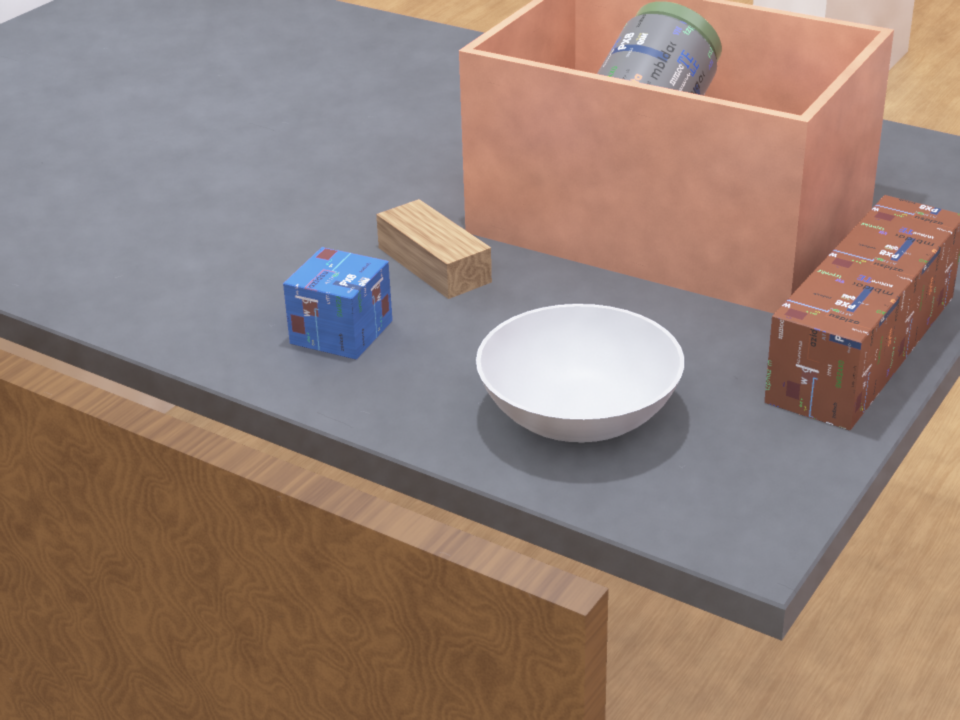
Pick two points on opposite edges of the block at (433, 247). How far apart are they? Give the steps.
Actual span ~ 5.5 cm
Edges: (416, 274), (451, 221)
Span in the image = sqrt((451 - 416)**2 + (274 - 221)**2) = 64 px
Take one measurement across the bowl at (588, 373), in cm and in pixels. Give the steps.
Actual span ~ 14.5 cm
Edges: (479, 373), (681, 373)
Span in the image = 681 - 479 = 202 px
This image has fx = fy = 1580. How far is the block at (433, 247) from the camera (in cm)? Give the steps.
Depth = focal length * actual span / span in the image = 1580 * 5.5 / 64 = 135.8 cm
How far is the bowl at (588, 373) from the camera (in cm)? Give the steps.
Depth = focal length * actual span / span in the image = 1580 * 14.5 / 202 = 113.4 cm
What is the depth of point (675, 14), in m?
1.301
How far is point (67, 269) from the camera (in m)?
1.350
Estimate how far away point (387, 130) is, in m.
1.563
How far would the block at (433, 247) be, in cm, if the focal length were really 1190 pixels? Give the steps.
Depth = focal length * actual span / span in the image = 1190 * 5.5 / 64 = 102.3 cm
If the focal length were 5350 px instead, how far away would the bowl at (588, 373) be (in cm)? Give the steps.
Depth = focal length * actual span / span in the image = 5350 * 14.5 / 202 = 384.0 cm
